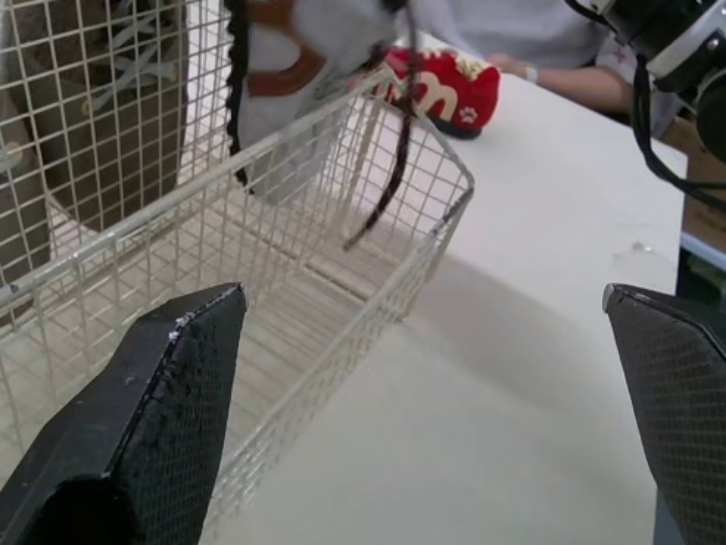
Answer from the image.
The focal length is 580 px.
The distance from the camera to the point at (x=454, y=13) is 90cm.
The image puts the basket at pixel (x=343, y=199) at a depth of 38cm.
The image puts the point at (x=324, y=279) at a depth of 38cm.
